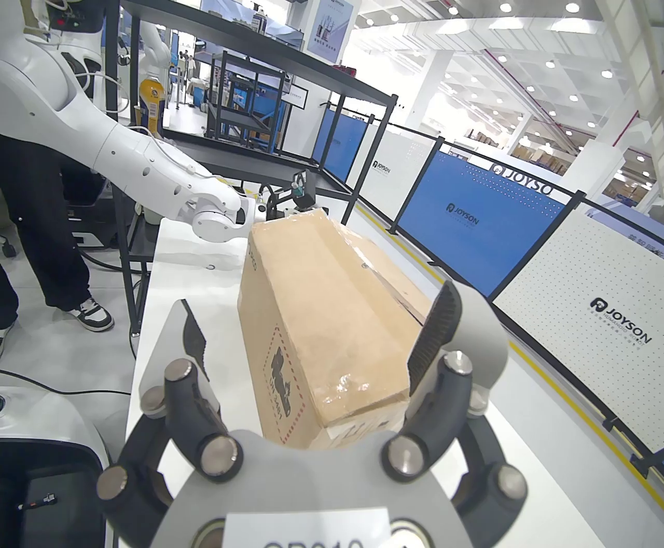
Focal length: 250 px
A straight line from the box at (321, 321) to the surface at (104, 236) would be 1.36m long.
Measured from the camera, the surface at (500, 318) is 2.18m away.
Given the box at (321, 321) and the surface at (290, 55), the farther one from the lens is the surface at (290, 55).
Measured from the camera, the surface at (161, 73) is 1.05m away.
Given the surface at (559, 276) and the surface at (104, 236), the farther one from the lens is the surface at (559, 276).
